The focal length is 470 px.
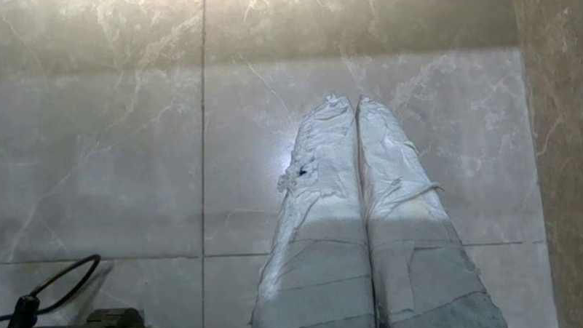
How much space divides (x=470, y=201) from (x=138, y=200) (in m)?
0.561

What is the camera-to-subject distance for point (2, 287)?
0.819 meters

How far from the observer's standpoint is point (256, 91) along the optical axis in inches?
32.80

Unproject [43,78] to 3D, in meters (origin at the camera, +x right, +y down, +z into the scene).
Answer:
(-0.452, -0.156, 0.868)

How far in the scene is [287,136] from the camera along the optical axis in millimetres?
817

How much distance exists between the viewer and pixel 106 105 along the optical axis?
85.1cm

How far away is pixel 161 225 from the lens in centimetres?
81.2

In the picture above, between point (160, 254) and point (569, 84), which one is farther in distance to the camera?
point (160, 254)

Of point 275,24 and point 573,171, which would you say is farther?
point 275,24

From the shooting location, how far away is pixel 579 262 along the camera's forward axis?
662 mm

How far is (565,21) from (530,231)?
335 millimetres

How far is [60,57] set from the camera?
34.30 inches

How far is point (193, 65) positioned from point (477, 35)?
511mm

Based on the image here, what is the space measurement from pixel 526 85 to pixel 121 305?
777 millimetres

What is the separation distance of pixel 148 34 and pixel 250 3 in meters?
0.195

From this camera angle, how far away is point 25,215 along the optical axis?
83.4 centimetres

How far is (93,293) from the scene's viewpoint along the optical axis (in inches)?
31.74

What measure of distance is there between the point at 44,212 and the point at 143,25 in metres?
0.373

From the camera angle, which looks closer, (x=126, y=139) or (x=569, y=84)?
(x=569, y=84)

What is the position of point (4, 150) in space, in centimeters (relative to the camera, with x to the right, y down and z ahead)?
(-50.9, -2.4, 85.3)

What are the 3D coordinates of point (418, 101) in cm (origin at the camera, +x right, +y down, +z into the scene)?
(22.1, -10.9, 80.8)
